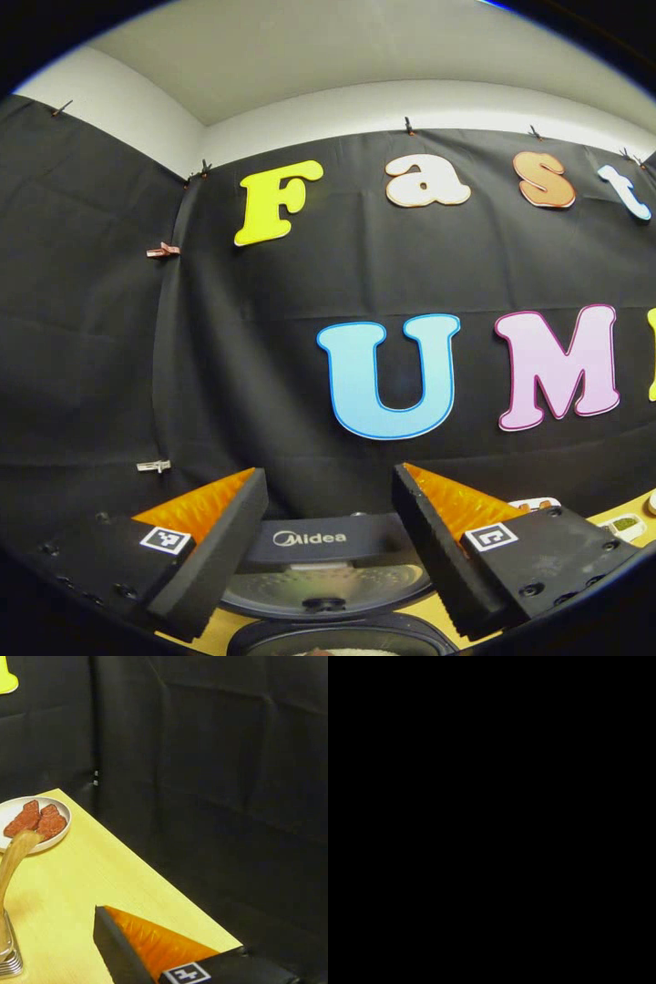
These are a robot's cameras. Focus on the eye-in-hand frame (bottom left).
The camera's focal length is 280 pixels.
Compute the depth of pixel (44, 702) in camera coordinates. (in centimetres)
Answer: 72.6 cm
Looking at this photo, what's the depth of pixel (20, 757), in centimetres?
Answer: 73.3 cm
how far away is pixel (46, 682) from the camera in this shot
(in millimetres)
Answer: 703 mm
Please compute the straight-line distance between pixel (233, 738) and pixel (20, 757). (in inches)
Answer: 25.9 in
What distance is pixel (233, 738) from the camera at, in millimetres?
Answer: 749 mm
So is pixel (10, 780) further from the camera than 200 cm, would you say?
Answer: no
